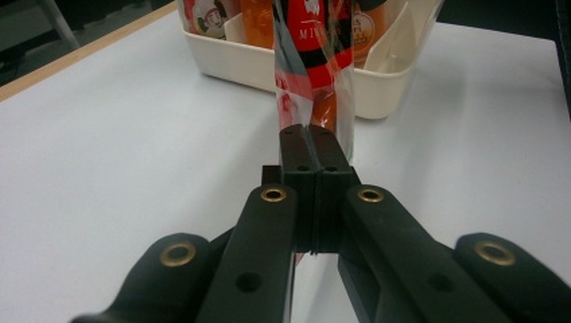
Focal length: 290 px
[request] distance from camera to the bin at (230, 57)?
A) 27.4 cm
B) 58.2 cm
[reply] A
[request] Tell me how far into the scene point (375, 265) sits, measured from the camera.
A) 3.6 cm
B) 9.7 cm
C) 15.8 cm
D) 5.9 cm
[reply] D
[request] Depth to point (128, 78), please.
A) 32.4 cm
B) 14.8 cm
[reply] A
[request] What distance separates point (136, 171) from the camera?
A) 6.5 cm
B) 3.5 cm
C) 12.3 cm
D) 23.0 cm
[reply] D
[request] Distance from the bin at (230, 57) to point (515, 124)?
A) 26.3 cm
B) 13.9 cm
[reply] A
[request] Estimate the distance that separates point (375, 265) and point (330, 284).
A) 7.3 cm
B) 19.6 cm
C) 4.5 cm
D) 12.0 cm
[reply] D
